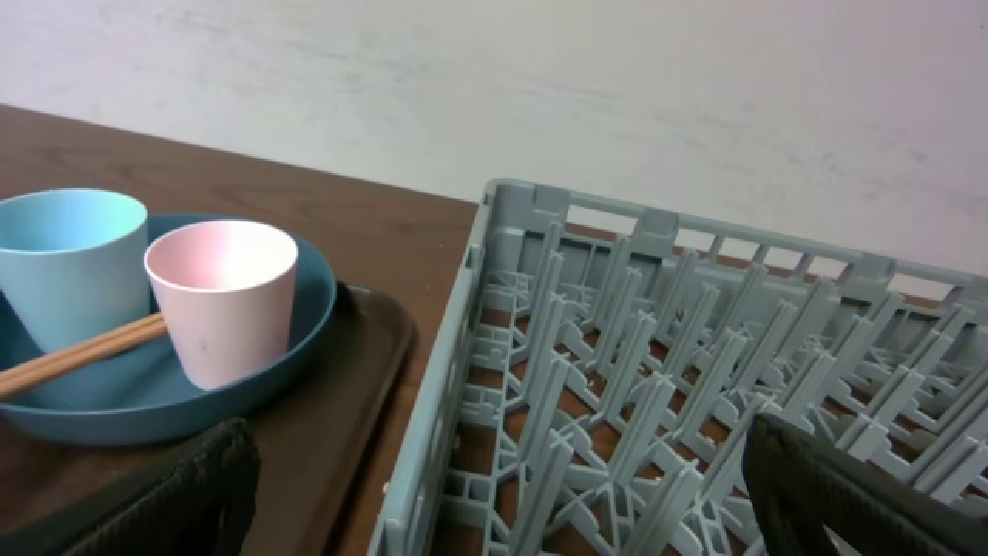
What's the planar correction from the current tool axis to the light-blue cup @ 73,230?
left by 9.9 in and down by 1.1 in
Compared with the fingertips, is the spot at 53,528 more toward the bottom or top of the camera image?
bottom
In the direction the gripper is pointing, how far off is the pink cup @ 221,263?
8.2 in
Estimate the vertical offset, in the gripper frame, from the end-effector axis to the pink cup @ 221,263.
down by 1.9 in
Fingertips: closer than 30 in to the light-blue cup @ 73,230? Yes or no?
yes
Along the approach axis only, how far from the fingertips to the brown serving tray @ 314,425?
6.2 in
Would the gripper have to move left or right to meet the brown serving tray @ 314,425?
left
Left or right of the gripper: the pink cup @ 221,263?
left
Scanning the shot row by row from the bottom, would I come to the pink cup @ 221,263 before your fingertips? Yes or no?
no
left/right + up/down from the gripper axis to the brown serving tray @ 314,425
left by 4.1 in and down by 5.1 in
